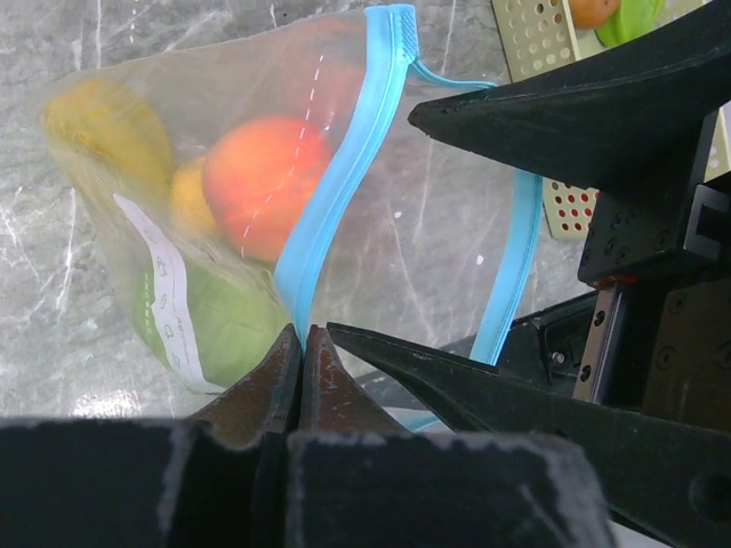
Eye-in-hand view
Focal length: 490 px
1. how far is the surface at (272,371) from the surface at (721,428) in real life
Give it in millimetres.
The 3D distance between the surface at (721,428) and the surface at (272,371) comes to 95 millimetres.
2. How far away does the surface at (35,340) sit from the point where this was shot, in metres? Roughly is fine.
From the viewpoint of this photo, the surface at (35,340) is 0.31 metres away.
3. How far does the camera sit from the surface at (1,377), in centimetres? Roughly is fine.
From where the picture was taken, the surface at (1,377) is about 30 centimetres away.
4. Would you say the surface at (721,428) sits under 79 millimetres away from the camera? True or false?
false
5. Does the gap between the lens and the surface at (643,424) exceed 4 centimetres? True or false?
true
